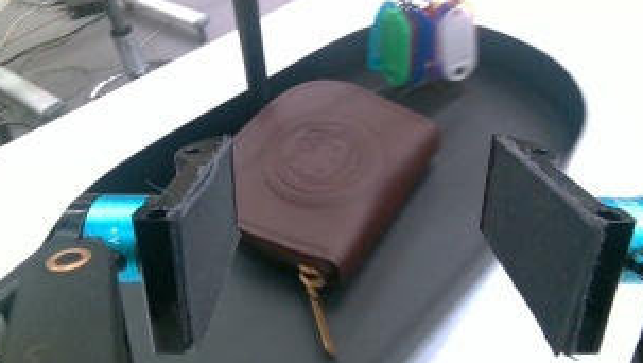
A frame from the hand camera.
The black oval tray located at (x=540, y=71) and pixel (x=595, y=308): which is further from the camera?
The black oval tray located at (x=540, y=71)
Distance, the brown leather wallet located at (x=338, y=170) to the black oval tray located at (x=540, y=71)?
5.8 inches
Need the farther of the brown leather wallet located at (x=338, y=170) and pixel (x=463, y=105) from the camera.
Pixel (x=463, y=105)
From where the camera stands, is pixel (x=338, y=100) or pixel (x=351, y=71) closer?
Pixel (x=338, y=100)
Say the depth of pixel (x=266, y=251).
8.0 inches
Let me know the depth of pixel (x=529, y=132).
10.3 inches
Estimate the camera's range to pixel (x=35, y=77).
59.5 inches
